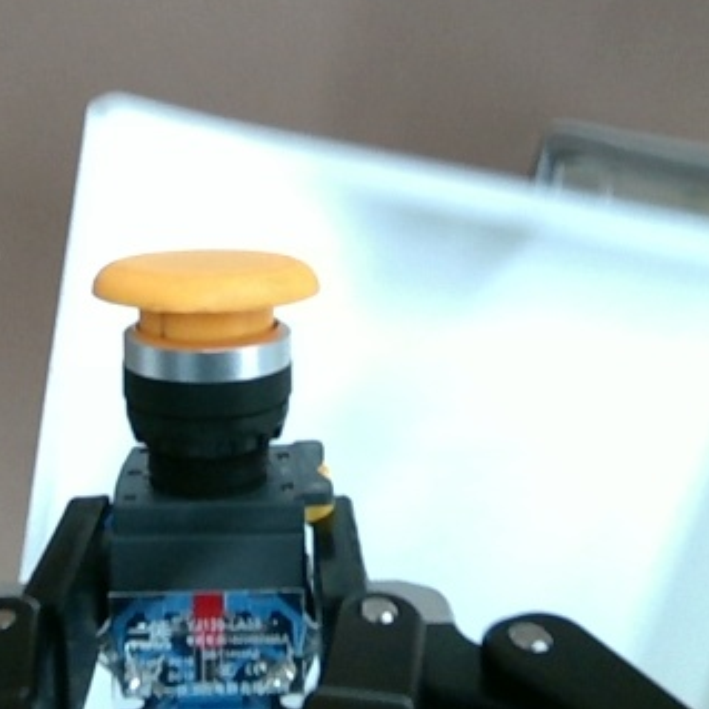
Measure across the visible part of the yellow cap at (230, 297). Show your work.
Actual size ≈ 3.6 cm
Edge pixels: (98, 297), (307, 297)
Size in pixels = 307 − 98 = 209 px
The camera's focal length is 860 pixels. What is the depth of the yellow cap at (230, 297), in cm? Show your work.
Depth = focal length × actual size / size in pixels = 860 × 3.6 / 209 = 14.8 cm
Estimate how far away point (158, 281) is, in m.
0.147
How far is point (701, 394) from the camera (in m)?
0.258
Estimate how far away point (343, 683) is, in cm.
9.7
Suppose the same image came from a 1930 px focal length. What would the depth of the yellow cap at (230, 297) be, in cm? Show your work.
Depth = focal length × actual size / size in pixels = 1930 × 3.6 / 209 = 33.2 cm
